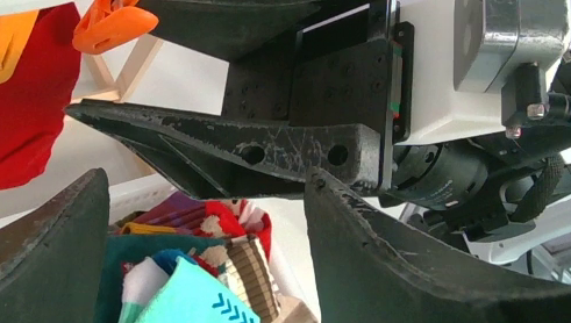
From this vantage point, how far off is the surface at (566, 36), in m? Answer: It's roughly 0.148 meters from the lens.
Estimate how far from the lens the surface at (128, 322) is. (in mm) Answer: The depth is 355 millimeters.
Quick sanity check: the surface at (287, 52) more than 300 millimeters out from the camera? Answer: No
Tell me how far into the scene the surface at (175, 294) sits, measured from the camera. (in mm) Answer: Depth: 366 millimeters.
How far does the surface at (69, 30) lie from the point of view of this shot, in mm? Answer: Roughly 193 millimeters.
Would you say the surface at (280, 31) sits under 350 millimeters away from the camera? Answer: Yes
